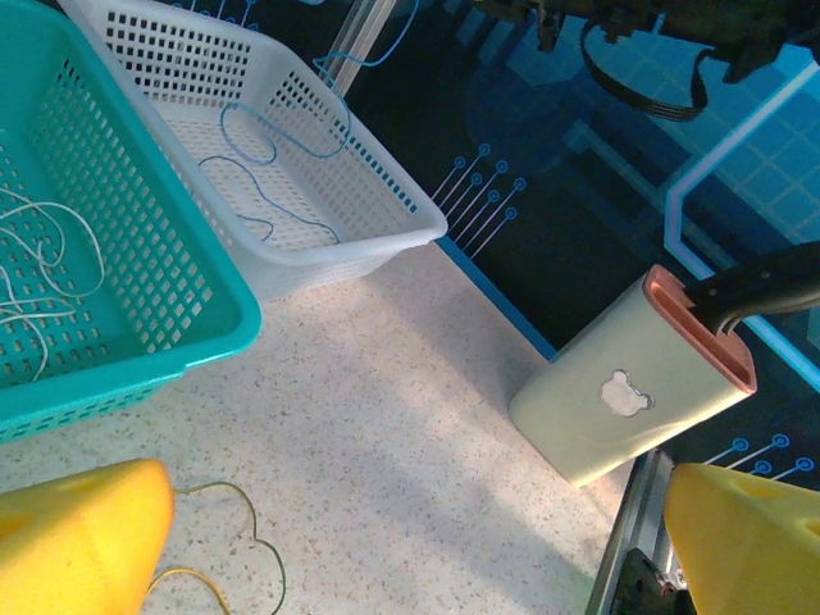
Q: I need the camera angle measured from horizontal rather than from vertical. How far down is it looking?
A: approximately 34°
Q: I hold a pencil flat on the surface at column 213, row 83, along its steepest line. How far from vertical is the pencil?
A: approximately 13°
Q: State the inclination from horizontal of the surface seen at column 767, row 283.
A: approximately 72°
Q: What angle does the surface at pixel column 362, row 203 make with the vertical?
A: approximately 16°
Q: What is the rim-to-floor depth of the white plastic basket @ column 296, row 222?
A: approximately 9.9 cm
